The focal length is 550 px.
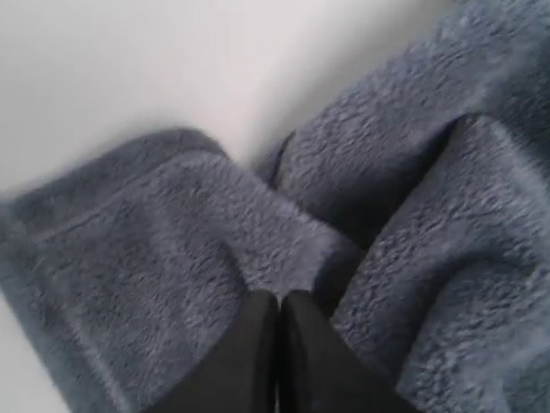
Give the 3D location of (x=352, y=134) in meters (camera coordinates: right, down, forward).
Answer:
(0.027, -0.025, 0.196)

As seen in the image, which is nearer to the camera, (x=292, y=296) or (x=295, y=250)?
(x=292, y=296)

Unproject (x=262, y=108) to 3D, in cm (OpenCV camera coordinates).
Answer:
(-0.5, -4.1, 22.9)

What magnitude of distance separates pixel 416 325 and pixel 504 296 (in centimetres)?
2.8

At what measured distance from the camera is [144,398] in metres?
0.23

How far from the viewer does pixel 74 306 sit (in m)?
0.23

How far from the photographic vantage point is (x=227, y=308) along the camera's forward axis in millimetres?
212

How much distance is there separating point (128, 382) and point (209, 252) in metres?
0.07

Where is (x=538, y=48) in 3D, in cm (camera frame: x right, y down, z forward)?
(8.4, -5.0, 17.9)

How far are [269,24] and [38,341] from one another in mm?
164

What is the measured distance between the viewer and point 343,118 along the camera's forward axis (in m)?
0.20

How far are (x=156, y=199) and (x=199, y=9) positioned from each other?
8.2 centimetres

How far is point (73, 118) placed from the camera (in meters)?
0.23

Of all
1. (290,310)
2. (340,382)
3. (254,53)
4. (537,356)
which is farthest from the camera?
(254,53)

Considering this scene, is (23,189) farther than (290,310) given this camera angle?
Yes

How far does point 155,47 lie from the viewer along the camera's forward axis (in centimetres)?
23.1

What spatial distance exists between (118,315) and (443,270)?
0.14m

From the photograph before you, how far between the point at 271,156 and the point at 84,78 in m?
0.09

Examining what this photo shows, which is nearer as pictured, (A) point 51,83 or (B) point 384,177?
(B) point 384,177

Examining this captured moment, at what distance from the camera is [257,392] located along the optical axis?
0.08m

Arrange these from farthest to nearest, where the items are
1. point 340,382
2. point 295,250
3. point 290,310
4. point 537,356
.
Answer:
point 295,250 > point 537,356 > point 290,310 > point 340,382

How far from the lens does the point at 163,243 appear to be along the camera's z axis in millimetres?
219

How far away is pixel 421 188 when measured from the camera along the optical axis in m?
0.18
